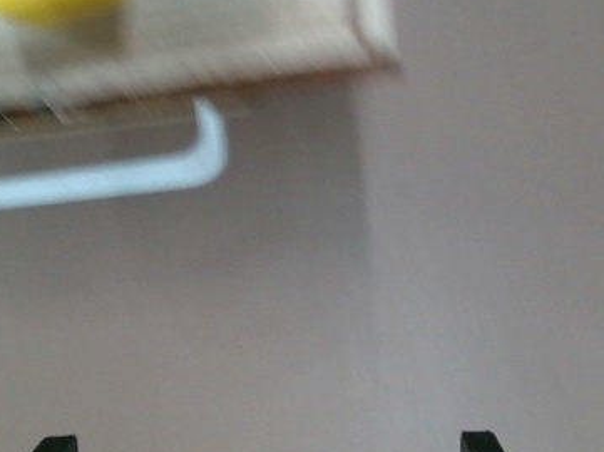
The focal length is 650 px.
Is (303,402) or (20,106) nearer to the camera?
(20,106)

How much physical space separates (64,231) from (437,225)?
259 millimetres

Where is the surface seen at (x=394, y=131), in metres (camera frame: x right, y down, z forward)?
(0.062, -0.064, 0.437)

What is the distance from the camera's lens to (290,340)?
45.5cm

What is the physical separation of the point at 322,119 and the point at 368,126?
3.2 centimetres

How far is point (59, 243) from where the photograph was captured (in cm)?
45.7

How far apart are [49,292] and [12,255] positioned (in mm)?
37

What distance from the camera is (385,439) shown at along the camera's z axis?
459 mm

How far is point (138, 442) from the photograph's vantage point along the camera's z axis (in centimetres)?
46.8

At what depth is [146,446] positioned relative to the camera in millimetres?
468

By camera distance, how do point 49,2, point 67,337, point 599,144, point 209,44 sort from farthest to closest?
1. point 67,337
2. point 599,144
3. point 209,44
4. point 49,2

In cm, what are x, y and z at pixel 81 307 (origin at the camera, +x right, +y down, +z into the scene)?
(-15.6, 5.7, 46.0)

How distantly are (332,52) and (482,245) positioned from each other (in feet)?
0.728

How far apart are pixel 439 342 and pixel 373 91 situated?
0.179 metres

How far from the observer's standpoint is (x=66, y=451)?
5.63 inches

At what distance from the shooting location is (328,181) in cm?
44.3

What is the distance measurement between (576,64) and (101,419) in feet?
1.351

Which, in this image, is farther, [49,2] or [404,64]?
[404,64]

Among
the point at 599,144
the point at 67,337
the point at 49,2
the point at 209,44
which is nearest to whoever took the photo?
the point at 49,2

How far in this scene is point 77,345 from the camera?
1.520 ft

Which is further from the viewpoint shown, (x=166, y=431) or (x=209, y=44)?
(x=166, y=431)

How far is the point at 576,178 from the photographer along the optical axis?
1.424ft

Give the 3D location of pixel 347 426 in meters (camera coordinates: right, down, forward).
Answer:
(0.032, 0.141, 0.459)
